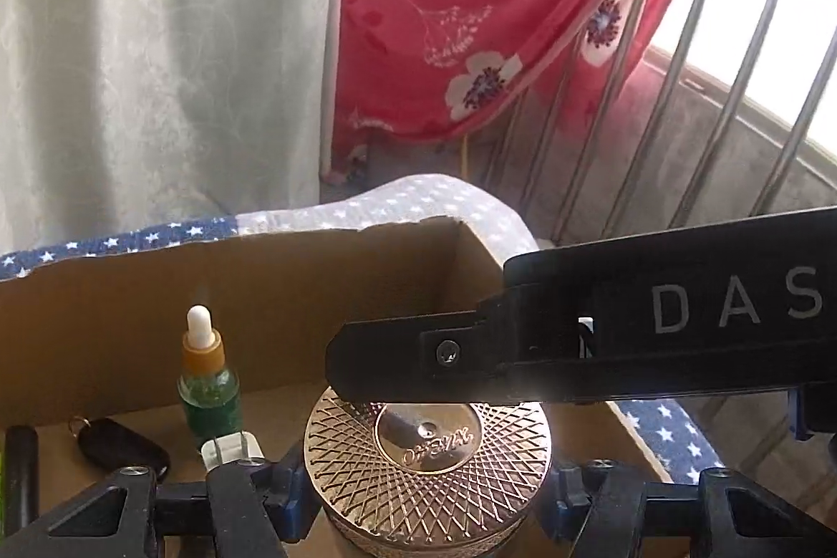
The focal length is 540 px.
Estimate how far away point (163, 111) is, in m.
0.840
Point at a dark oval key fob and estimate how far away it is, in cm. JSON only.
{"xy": [121, 450], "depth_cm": 25.1}
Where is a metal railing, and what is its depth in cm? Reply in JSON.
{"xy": [747, 69], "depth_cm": 77.3}
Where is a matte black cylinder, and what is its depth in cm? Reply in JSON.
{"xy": [21, 484], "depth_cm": 21.2}
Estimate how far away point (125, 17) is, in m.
0.640
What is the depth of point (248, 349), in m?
0.295
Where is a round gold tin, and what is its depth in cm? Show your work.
Location: (426, 478)
Opposite edges: (308, 473), (537, 490)
Span in pixels = √((537 - 308)² + (490 - 473)²) = 230 px
Physical span ≈ 4.8 cm
Distance = focal length × physical span / span in pixels = 540 × 4.8 / 230 = 11.3 cm
